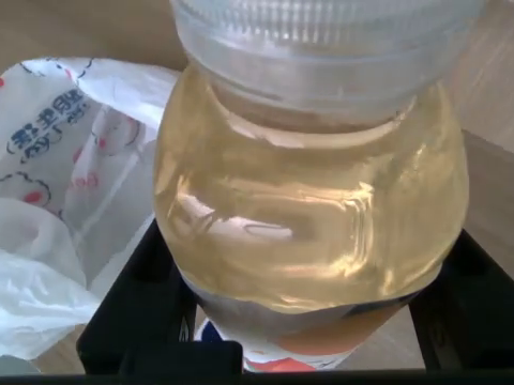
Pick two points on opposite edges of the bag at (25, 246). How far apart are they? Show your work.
Actual size ≈ 28.5 cm
Edge pixels: (7, 354), (58, 59)
Size in the image = √((58 - 7)² + (354 - 59)²) = 299 px
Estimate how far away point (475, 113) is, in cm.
40.9
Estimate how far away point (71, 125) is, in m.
0.411
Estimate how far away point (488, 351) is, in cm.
6.3
